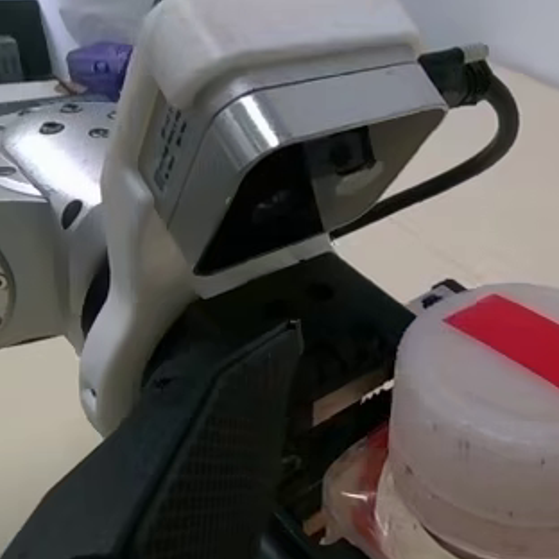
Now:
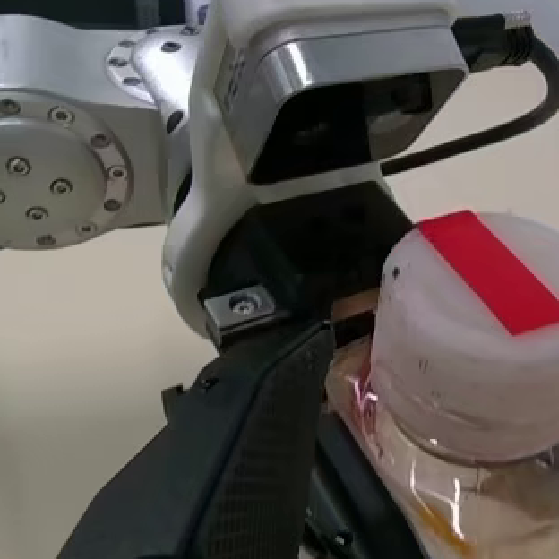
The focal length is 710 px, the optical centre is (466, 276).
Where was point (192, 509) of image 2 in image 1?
on the gripper
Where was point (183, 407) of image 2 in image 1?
on the gripper
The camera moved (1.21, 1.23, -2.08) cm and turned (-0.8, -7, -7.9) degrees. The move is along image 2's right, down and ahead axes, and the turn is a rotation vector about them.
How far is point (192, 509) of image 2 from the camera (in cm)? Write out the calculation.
Match in image 1: it moves with the camera, so can't triangulate
Depth by eye: about 6.1 cm
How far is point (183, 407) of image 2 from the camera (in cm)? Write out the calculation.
Match in image 1: it moves with the camera, so can't triangulate
Depth by eye: about 7.4 cm
